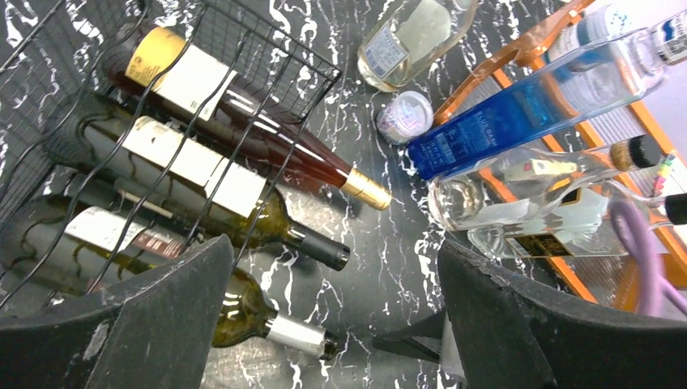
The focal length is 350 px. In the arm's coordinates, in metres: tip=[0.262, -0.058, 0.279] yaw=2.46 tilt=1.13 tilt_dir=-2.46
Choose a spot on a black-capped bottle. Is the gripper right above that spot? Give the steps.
Black-capped bottle: at (211, 182)
Where the gripper would land: (236, 259)
Offset right in the image ≈ -0.039 m
Offset up in the image ≈ 0.064 m
Image right, in the arm's axes = (cos(yaw), sin(yaw)) = (cos(2.46), sin(2.46)) = (-0.777, 0.630)
Image up, in the arm's axes = (-sin(yaw), cos(yaw)) = (-0.630, -0.777)
Move = offset right × image right + offset up × image up = -0.039 × (-0.777, 0.630) + 0.064 × (-0.630, -0.777) = (-0.010, -0.074) m
Goal = tip + move = (0.262, -0.058) + (-0.010, -0.074) = (0.252, -0.132) m
Distance to move = √((-0.010)² + (-0.074)²) = 0.075 m
Lined up (within 0.02 m)? 0.075 ≥ 0.02, so no
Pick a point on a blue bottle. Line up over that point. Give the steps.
Blue bottle: at (518, 113)
Where the gripper would land: (236, 259)
Offset right in the image ≈ 0.240 m
Offset up in the image ≈ 0.143 m
Image right, in the arm's axes = (cos(yaw), sin(yaw)) = (cos(2.46), sin(2.46)) = (-0.777, 0.630)
Image up, in the arm's axes = (-sin(yaw), cos(yaw)) = (-0.630, -0.777)
Move = offset right × image right + offset up × image up = 0.240 × (-0.777, 0.630) + 0.143 × (-0.630, -0.777) = (-0.277, 0.040) m
Goal = tip + move = (0.262, -0.058) + (-0.277, 0.040) = (-0.015, -0.018) m
Distance to move = √((-0.277)² + 0.040²) = 0.280 m
Lined up before moving (within 0.02 m)? 0.280 ≥ 0.02, so no
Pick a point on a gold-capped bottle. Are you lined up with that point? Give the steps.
Gold-capped bottle: at (244, 130)
Where the gripper would land: (236, 259)
Offset right in the image ≈ -0.011 m (measured parallel to the ground, though from here the point appears right of the landing spot)
Offset up in the image ≈ 0.124 m
Image right, in the arm's axes = (cos(yaw), sin(yaw)) = (cos(2.46), sin(2.46)) = (-0.777, 0.630)
Image up, in the arm's axes = (-sin(yaw), cos(yaw)) = (-0.630, -0.777)
Move = offset right × image right + offset up × image up = -0.011 × (-0.777, 0.630) + 0.124 × (-0.630, -0.777) = (-0.070, -0.103) m
Goal = tip + move = (0.262, -0.058) + (-0.070, -0.103) = (0.192, -0.161) m
Distance to move = √((-0.070)² + (-0.103)²) = 0.125 m
Lined up (within 0.02 m)? 0.125 ≥ 0.02, so no
